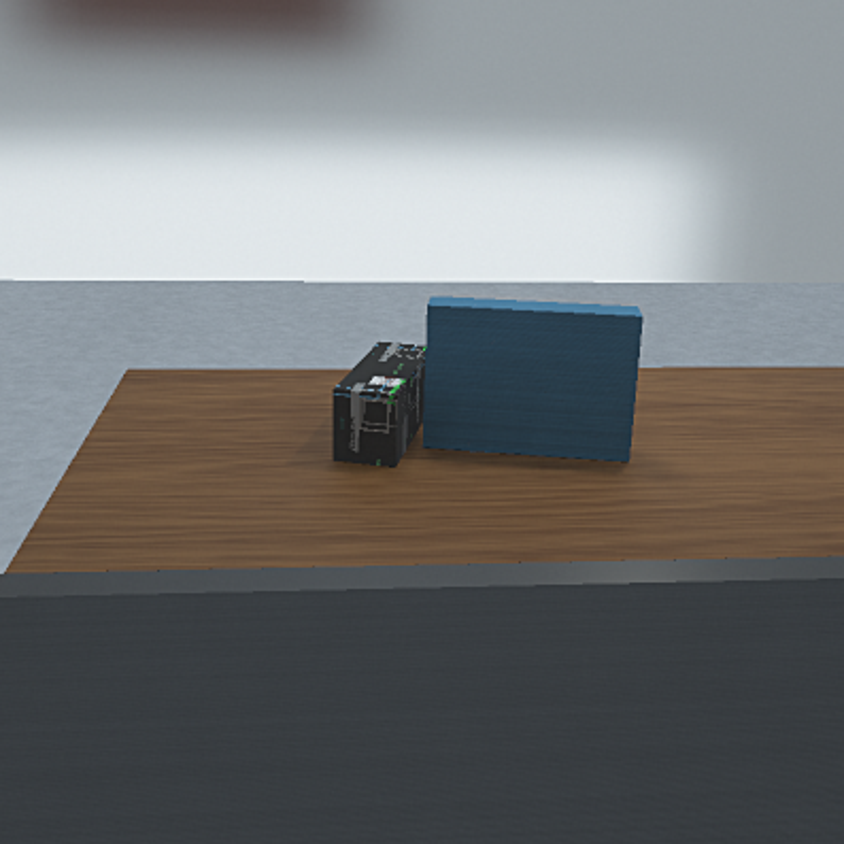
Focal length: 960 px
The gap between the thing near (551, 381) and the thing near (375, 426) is 1 cm.
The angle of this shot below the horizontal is 20°.
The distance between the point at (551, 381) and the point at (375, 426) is 17 cm.
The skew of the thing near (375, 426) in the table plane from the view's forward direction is 11°.
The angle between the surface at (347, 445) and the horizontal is 90°.
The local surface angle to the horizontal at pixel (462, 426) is 90°.
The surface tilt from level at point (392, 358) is 0°.
